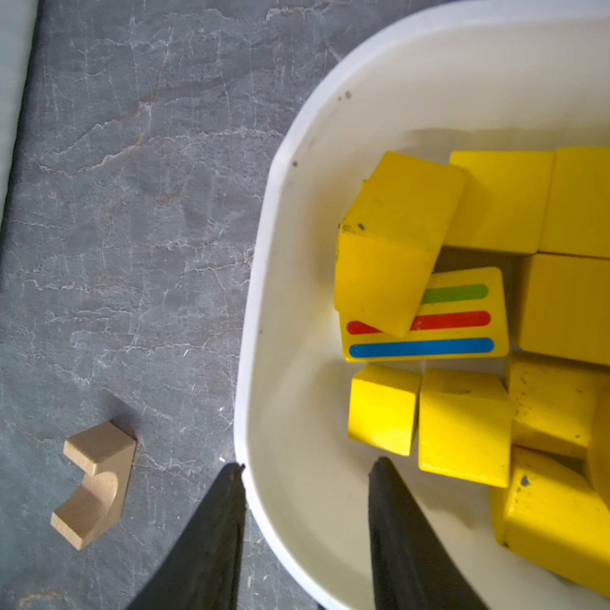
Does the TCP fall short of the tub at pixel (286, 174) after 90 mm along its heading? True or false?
False.
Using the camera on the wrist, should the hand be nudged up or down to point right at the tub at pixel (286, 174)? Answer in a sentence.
To point right at the tub at pixel (286, 174), the image-frame shift for the gripper is up.
